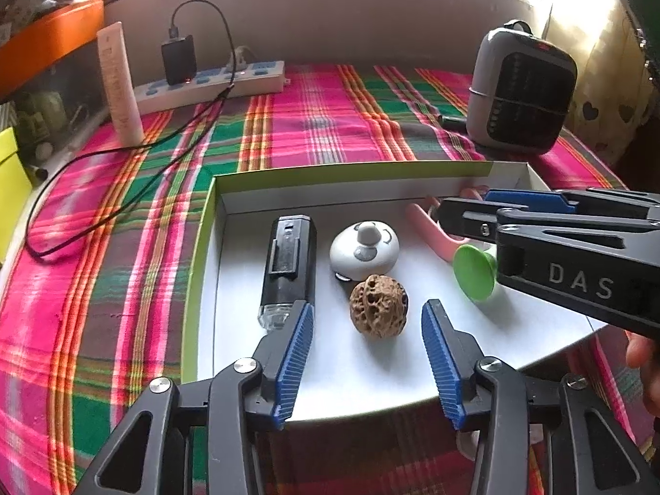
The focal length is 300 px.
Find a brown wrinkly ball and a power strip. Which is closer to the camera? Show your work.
Brown wrinkly ball: at (379, 301), depth ≈ 13.5 cm
Power strip: at (260, 78), depth ≈ 32.9 cm
Depths: 13.5 < 32.9
Closer: brown wrinkly ball
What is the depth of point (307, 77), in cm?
39.3
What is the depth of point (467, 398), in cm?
6.4
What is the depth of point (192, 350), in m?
0.105
